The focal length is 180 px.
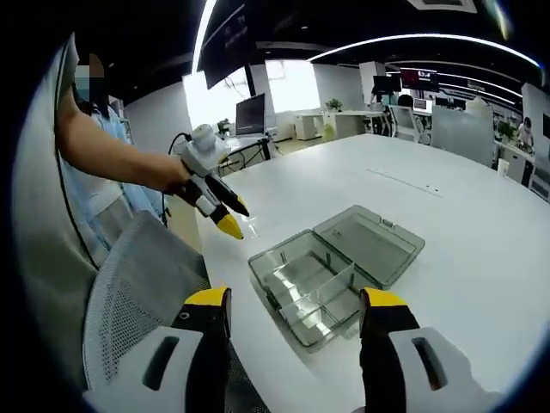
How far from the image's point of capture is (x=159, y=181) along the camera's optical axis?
0.252 meters

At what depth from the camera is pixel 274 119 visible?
4.413 meters

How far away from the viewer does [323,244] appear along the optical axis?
0.933ft

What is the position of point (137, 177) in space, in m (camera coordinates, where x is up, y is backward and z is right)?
(0.055, -0.228, -0.263)

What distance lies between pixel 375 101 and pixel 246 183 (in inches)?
180.46

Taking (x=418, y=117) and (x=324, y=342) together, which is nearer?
(x=324, y=342)

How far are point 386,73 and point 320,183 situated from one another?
6416mm

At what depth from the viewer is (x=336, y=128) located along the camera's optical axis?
3.718 meters

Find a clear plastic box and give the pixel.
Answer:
[302,292]

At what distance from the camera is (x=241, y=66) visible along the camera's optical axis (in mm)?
654

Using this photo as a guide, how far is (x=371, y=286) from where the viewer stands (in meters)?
0.203

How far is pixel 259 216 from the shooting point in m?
0.457

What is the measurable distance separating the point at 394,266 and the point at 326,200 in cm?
27.0

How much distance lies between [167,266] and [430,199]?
62.2 centimetres

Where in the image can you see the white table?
[447,223]

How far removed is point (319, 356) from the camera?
0.163m

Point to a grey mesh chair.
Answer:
[137,292]

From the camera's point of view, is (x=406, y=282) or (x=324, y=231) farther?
(x=324, y=231)

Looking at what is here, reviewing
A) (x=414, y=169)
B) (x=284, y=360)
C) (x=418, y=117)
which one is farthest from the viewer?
(x=418, y=117)

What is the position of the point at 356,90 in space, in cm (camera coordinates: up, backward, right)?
(406.2, -494.5, 229.8)
